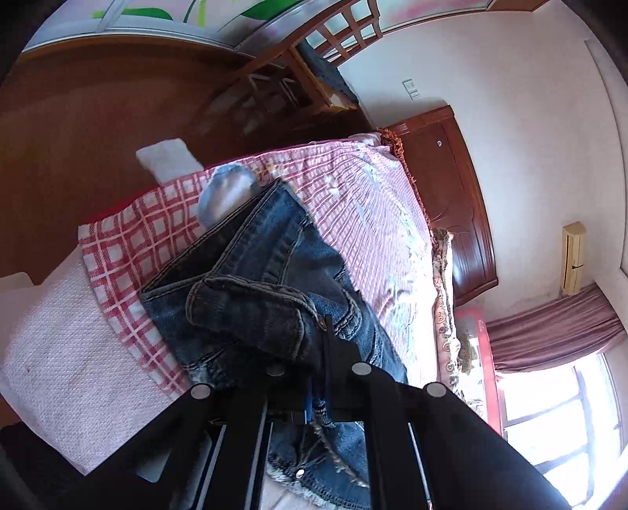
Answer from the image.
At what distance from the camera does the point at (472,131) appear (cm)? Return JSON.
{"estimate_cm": 140.7}

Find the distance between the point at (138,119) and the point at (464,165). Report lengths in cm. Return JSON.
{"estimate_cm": 206.6}

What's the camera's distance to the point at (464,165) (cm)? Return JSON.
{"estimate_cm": 154.3}

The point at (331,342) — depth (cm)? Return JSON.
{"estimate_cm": 9.4}

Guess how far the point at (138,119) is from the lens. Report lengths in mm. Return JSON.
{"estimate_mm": 518}

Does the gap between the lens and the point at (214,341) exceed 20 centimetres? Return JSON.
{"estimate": false}

